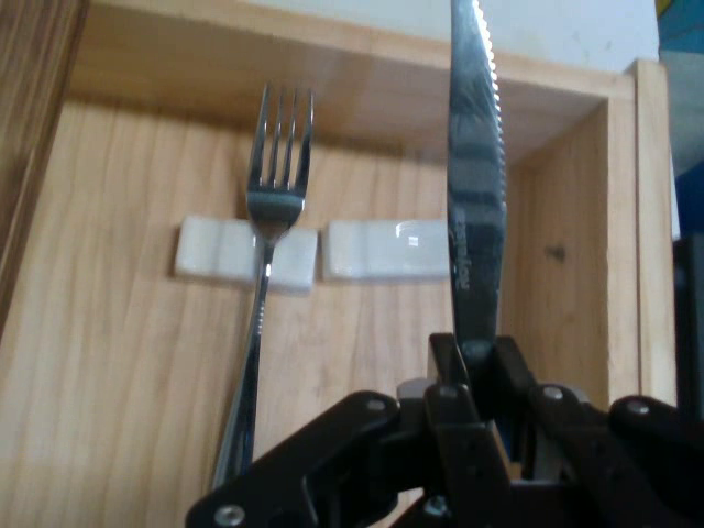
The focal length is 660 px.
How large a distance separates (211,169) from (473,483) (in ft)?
1.069

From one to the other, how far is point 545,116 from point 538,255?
82 mm

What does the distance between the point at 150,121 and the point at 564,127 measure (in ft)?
0.787

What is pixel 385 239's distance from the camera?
390mm

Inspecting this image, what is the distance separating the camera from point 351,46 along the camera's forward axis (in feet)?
1.086

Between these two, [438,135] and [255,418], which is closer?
[255,418]

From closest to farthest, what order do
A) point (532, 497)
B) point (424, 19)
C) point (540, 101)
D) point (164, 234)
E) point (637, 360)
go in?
point (532, 497)
point (637, 360)
point (540, 101)
point (164, 234)
point (424, 19)

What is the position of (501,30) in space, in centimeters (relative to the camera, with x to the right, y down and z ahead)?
(10.2, -16.0, 46.0)

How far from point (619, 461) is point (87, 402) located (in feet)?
1.001

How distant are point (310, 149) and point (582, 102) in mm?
160

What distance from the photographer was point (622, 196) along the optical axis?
324 mm

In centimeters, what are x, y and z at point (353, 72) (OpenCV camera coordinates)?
(0.0, -10.0, 34.9)

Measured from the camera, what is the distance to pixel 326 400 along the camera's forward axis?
1.212 feet

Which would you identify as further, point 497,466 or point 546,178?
point 546,178

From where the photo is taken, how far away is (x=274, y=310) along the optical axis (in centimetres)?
38.0

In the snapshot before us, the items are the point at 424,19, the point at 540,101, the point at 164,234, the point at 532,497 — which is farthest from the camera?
the point at 424,19

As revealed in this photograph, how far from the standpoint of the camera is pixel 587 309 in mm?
330

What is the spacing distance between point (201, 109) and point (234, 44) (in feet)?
0.237

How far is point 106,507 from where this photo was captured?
336mm

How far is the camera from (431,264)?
0.390 meters

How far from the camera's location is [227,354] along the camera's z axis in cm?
36.8

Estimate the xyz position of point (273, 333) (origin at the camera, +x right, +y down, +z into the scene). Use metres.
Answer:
(-0.045, 0.040, 0.376)

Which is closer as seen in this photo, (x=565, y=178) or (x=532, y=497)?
(x=532, y=497)
